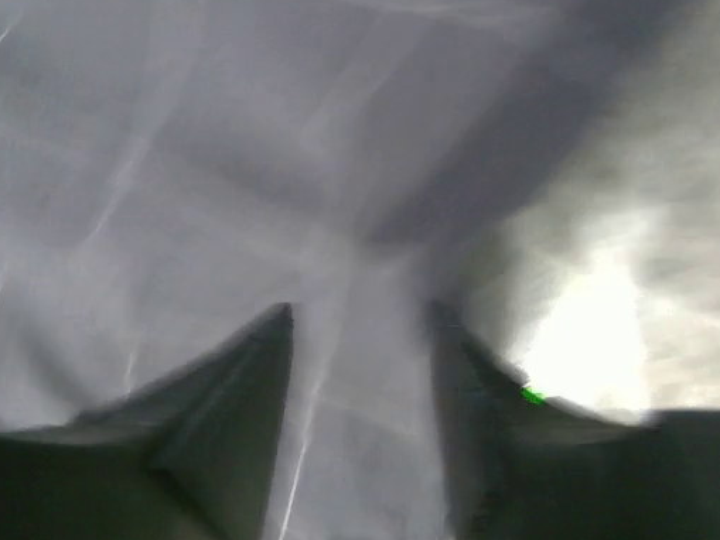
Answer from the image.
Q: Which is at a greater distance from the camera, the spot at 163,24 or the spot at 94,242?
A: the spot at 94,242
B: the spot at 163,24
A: A
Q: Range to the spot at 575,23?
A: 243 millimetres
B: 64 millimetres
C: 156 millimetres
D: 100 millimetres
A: C
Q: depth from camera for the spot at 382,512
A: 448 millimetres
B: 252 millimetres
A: B
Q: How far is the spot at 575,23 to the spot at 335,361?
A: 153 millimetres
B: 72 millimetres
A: A
